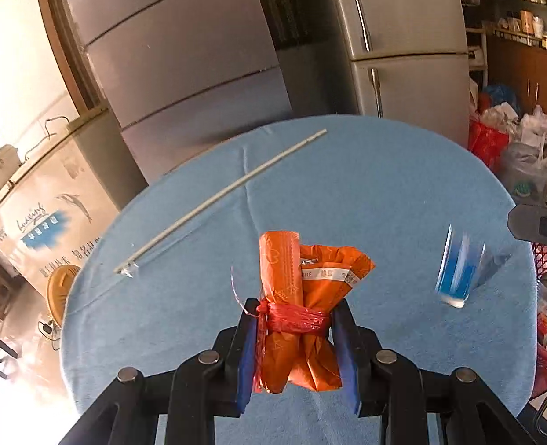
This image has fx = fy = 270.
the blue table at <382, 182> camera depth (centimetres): 43
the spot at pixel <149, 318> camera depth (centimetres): 35
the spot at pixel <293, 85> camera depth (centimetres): 136
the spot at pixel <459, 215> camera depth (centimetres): 32
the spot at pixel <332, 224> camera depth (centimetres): 39
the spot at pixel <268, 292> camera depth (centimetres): 11
